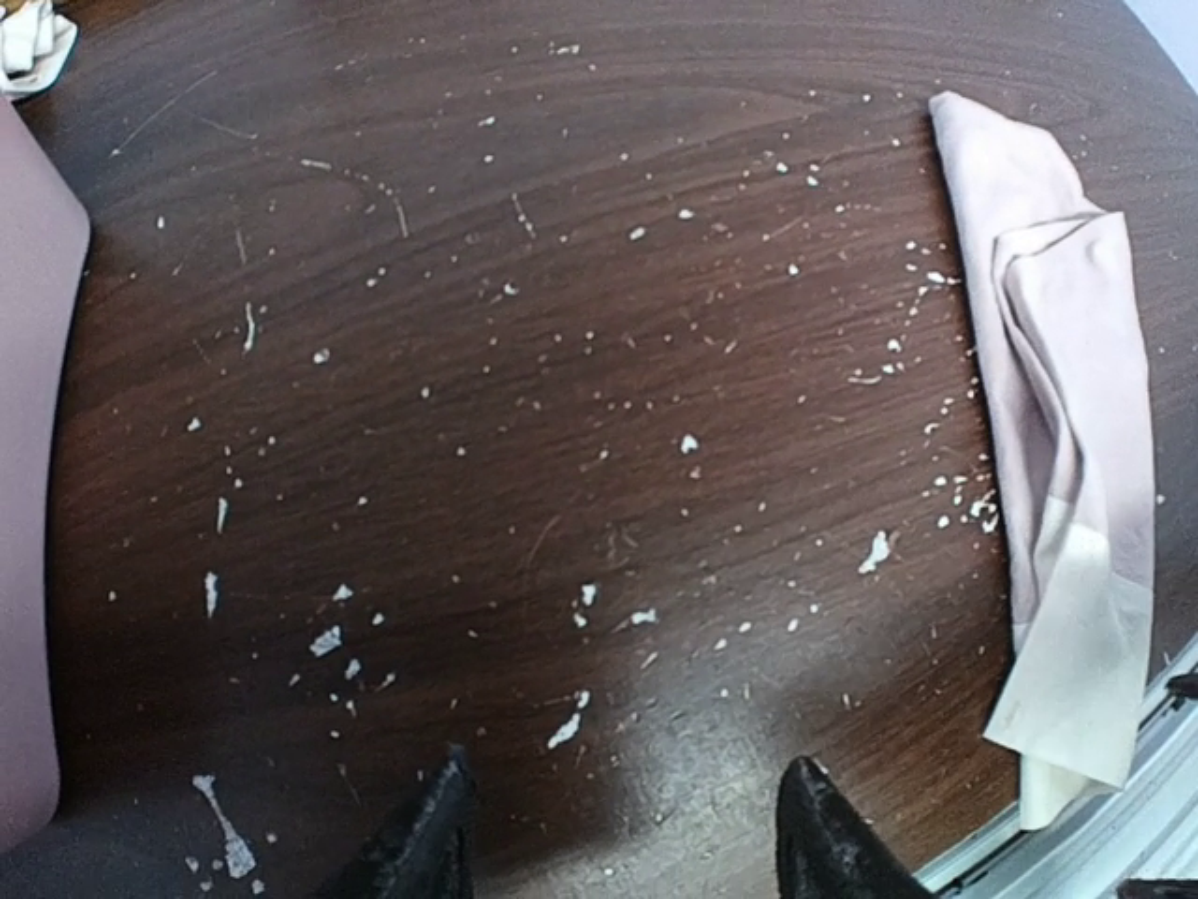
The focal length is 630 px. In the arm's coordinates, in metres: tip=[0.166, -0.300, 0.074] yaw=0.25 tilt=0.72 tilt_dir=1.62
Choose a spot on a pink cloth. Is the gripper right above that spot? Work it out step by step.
Pink cloth: pixel (1062, 364)
Going straight down, the gripper lands at: (581, 730)
Gap right in the picture ≈ 0.167 m
Gap up in the picture ≈ 0.110 m
Picture right, in the arm's axes = (cos(yaw), sin(yaw)) = (cos(0.25), sin(0.25)) = (0.969, 0.247)
Picture up, in the arm's axes = (-sin(yaw), cos(yaw)) = (-0.247, 0.969)
Move = gap right × picture right + gap up × picture up = 0.167 × (0.969, 0.247) + 0.110 × (-0.247, 0.969) = (0.135, 0.148) m
Goal = tip + move = (0.166, -0.300) + (0.135, 0.148) = (0.301, -0.152) m
Distance to move = √(0.135² + 0.148²) = 0.200 m
Lined up (within 0.02 m)? 0.200 ≥ 0.02, so no
